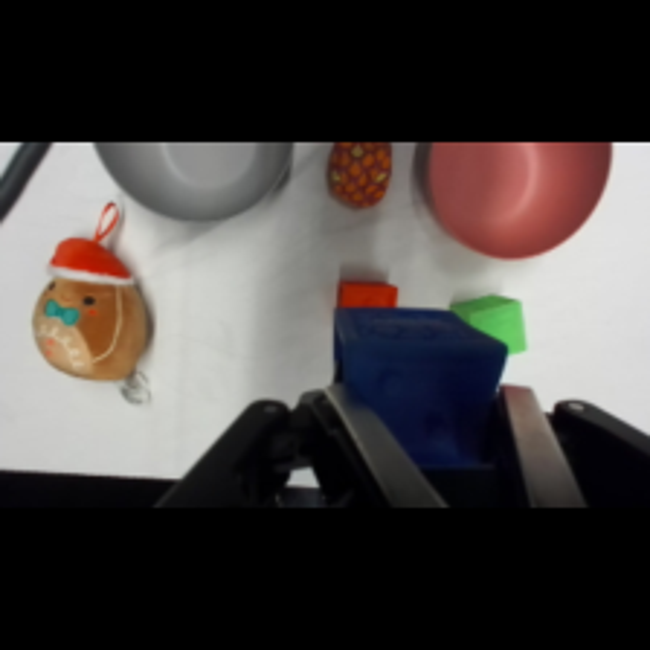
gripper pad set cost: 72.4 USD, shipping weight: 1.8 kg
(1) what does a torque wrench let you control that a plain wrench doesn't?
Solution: It lets you tighten a fastener to a specific torque.
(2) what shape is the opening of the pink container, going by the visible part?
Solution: round
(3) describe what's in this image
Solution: A wrist-camera view of a gripper at a blue cube over a white surface, with red and green blocks, a gray bowl, a pink bowl, a pineapple-like toy and a plush in a red hat.
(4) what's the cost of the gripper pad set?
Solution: 72.4 USD
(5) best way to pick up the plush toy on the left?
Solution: gentle grip around its soft body
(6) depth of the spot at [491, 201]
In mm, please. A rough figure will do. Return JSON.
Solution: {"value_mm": 385}
